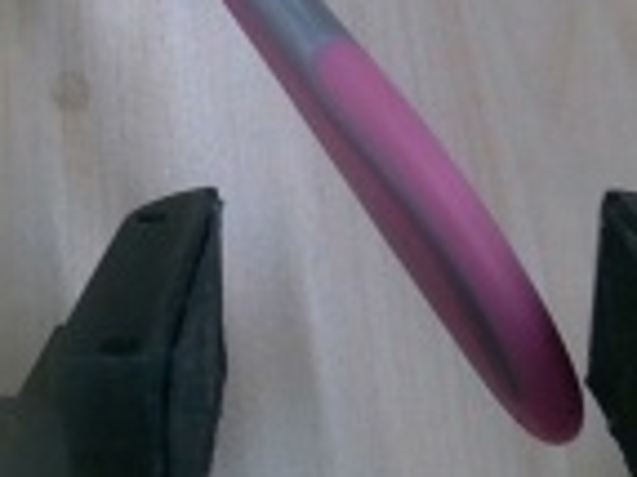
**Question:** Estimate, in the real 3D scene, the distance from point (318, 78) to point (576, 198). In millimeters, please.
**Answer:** Approximately 94 millimeters.

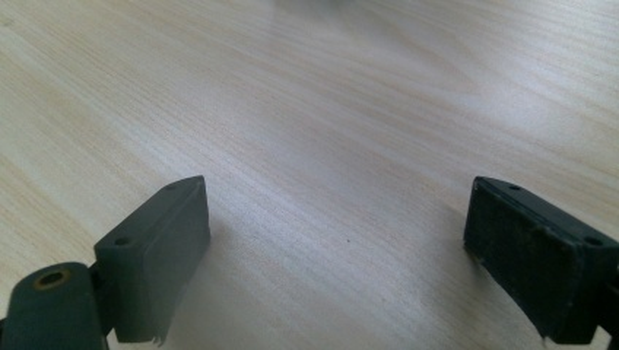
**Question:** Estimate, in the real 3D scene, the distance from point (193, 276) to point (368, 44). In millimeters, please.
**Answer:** Approximately 120 millimeters.

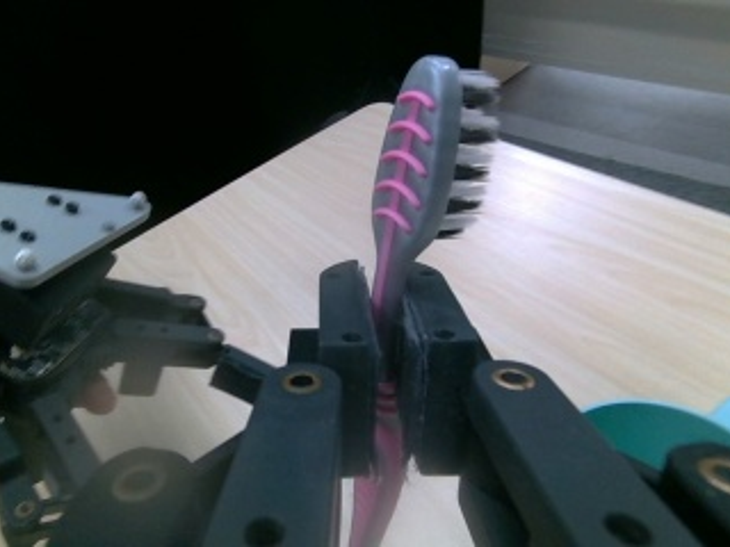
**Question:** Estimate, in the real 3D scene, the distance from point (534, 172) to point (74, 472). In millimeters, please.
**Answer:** Approximately 470 millimeters.

